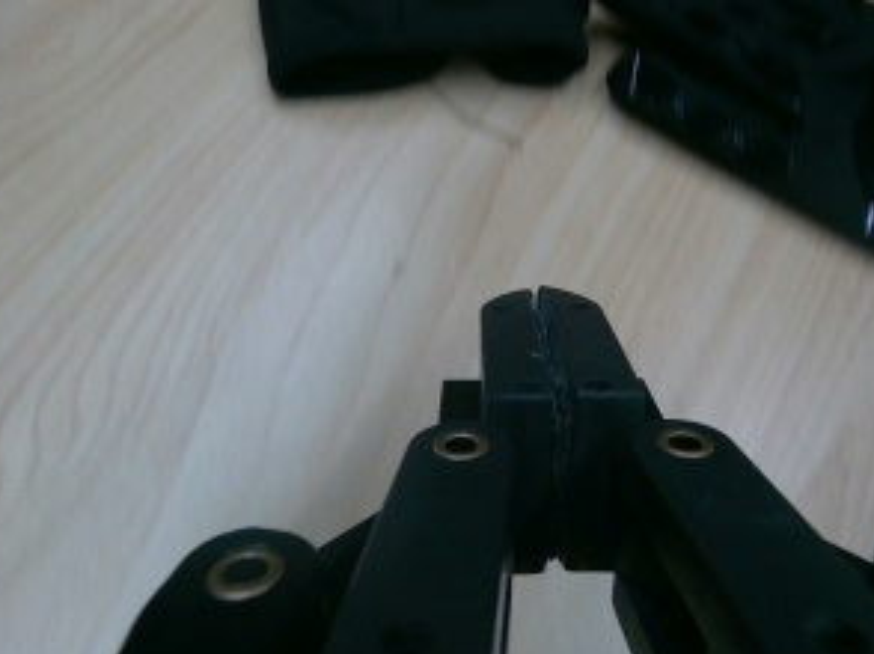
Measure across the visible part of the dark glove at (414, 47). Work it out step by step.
Physical span ≈ 8.7 cm
Edge pixels: (266, 47), (584, 47)
Span in pixels = 584 - 266 = 318 px
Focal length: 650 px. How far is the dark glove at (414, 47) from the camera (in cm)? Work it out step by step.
Depth = focal length * physical span / span in pixels = 650 * 8.7 / 318 = 17.8 cm
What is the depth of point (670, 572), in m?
0.07
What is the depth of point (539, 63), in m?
0.19
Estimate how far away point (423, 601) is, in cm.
5.4
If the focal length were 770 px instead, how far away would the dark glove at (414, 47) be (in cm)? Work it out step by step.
Depth = focal length * physical span / span in pixels = 770 * 8.7 / 318 = 21.1 cm
